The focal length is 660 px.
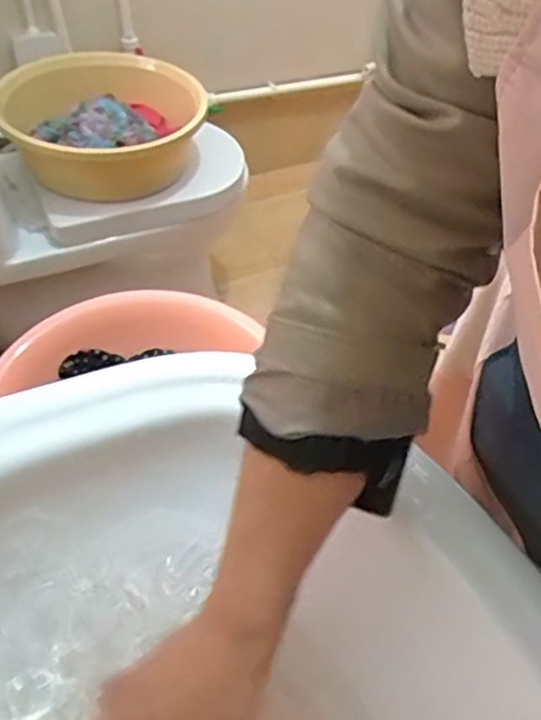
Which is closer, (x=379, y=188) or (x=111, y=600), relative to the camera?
(x=379, y=188)

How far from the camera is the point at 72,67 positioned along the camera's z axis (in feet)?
4.070

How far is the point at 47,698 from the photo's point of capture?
15.98 inches

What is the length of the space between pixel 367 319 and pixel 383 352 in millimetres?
17

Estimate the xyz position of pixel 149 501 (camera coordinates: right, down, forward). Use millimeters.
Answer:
(-75, 89, 434)

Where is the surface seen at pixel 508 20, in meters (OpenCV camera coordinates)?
(0.071, -0.102, 0.188)

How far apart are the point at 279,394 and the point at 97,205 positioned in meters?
1.003

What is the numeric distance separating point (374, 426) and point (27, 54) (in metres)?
1.468

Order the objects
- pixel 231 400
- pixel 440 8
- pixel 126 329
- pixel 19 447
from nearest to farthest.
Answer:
pixel 440 8, pixel 19 447, pixel 231 400, pixel 126 329

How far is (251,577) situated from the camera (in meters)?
0.316

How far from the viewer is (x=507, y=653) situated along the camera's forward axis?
39.1cm

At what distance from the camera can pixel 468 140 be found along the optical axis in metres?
0.239

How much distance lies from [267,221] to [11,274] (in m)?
0.903

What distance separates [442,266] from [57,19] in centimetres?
154.3

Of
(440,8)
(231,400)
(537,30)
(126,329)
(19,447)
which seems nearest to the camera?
(537,30)

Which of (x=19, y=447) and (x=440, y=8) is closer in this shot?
(x=440, y=8)

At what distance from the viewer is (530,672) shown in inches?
14.97

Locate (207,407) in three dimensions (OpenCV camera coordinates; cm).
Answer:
(-3.9, 3.0, 43.2)

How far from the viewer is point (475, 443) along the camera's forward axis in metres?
0.433

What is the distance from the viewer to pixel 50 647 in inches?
16.21

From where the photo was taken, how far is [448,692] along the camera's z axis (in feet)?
1.270

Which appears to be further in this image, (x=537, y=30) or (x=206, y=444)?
(x=206, y=444)

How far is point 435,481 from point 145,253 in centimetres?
98.8
